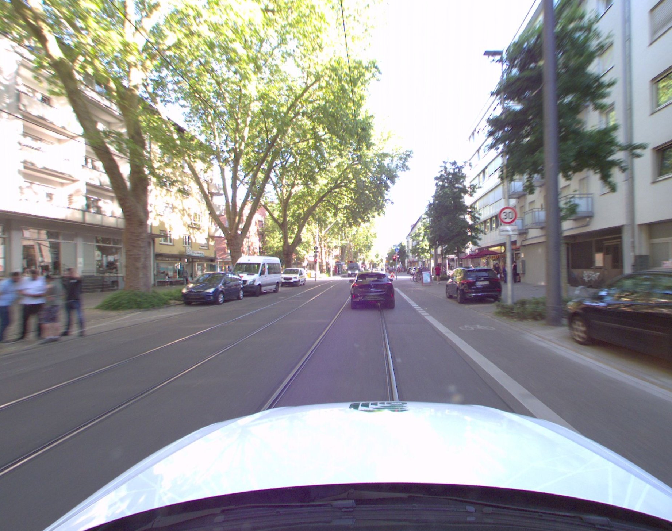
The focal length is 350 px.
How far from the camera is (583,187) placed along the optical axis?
17.6 metres

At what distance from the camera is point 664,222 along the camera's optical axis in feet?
41.6

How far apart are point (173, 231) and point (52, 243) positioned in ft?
42.4

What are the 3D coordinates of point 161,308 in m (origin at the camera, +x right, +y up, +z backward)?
(-7.55, -1.90, -16.53)

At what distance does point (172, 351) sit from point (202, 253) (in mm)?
37085

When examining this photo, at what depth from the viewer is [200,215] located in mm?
43438

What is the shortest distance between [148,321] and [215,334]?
15.7 ft

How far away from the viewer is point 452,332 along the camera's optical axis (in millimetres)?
8123

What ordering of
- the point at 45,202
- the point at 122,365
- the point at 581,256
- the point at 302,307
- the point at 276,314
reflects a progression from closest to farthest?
the point at 122,365 → the point at 276,314 → the point at 302,307 → the point at 581,256 → the point at 45,202

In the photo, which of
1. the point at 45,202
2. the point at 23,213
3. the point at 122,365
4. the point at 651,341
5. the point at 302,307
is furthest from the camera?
the point at 45,202

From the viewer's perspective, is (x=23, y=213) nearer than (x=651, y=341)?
No

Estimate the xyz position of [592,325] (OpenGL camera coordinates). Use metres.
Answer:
(4.72, -1.09, -6.01)

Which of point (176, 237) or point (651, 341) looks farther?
point (176, 237)

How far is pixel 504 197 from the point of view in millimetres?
25960

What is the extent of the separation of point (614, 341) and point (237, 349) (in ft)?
22.4

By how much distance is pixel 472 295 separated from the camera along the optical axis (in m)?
14.1

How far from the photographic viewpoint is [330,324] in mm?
10014

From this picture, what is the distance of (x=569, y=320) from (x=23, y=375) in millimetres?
9630

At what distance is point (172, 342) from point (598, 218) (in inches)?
735

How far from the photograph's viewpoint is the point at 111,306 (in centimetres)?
1535

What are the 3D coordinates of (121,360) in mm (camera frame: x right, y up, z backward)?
(-3795, -1685, -6808)

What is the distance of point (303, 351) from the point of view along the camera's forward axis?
22.3ft

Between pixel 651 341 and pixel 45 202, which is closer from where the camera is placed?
pixel 651 341
